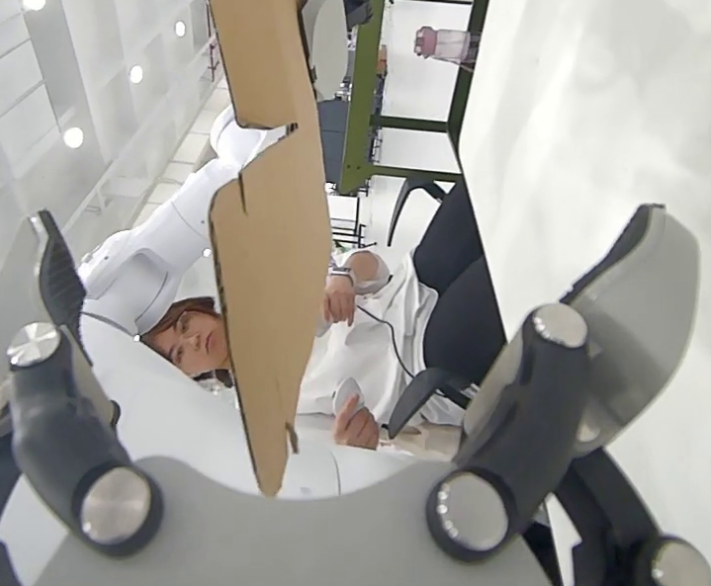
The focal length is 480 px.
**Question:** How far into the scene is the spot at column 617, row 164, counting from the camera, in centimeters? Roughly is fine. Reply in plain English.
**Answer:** The distance from the camera to the spot at column 617, row 164 is 32 centimeters.

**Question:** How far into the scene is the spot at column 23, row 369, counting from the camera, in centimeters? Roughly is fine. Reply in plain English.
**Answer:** The distance from the camera to the spot at column 23, row 369 is 7 centimeters.

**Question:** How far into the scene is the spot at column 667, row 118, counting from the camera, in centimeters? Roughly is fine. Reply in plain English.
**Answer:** The distance from the camera to the spot at column 667, row 118 is 26 centimeters.

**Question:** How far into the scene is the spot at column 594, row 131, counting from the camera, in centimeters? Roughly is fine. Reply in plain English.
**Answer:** The distance from the camera to the spot at column 594, row 131 is 34 centimeters.

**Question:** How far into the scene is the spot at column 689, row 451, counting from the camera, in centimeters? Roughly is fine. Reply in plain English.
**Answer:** The distance from the camera to the spot at column 689, row 451 is 26 centimeters.

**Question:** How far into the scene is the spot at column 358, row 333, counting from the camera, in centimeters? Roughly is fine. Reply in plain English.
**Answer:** The distance from the camera to the spot at column 358, row 333 is 104 centimeters.

